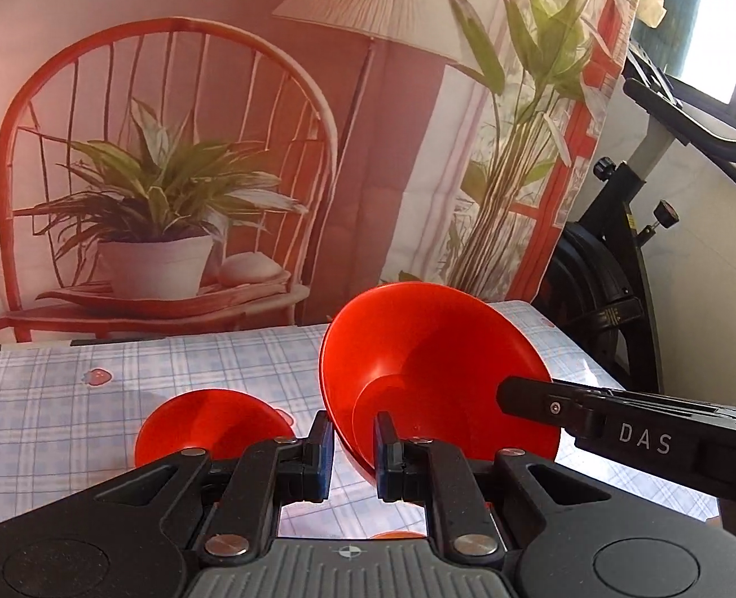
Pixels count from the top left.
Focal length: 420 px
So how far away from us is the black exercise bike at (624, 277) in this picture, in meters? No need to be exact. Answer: 0.77 meters
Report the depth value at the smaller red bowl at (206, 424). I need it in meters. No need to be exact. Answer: 0.31 meters
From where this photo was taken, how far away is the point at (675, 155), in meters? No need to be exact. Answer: 0.84 meters
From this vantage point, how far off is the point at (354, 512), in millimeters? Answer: 307 millimeters
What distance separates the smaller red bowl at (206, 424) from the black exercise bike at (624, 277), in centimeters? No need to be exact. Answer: 82 centimeters
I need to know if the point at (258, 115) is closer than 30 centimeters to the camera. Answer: No
